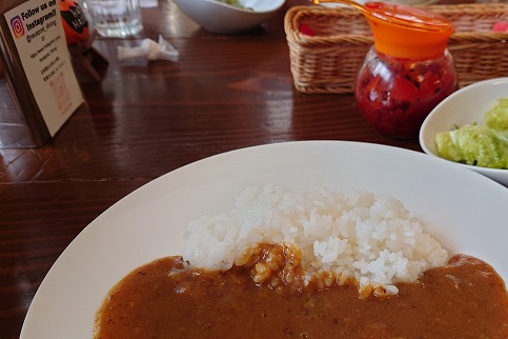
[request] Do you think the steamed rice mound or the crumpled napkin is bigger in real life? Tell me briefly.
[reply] The steamed rice mound comes out bigger.
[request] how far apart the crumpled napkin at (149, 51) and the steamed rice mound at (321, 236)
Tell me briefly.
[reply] Straight line: 29.2 cm.
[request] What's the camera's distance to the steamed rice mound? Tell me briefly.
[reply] About 39.0 cm.
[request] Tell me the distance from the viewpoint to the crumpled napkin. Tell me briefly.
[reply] 58.7 cm.
